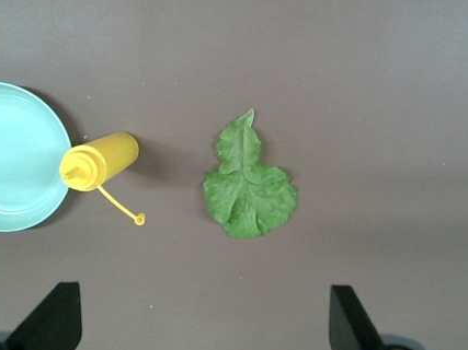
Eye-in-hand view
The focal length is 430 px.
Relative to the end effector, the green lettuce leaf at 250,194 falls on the right.
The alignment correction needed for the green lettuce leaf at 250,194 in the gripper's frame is 3.2 centimetres right and 5.6 centimetres down.
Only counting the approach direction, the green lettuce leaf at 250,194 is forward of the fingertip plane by 39.2 centimetres.
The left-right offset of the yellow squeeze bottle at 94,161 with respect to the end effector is 12.7 centimetres left.
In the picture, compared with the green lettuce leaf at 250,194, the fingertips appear lower.
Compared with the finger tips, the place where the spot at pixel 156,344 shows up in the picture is lower.
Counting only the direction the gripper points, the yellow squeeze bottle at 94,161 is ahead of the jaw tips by 25.8 centimetres.
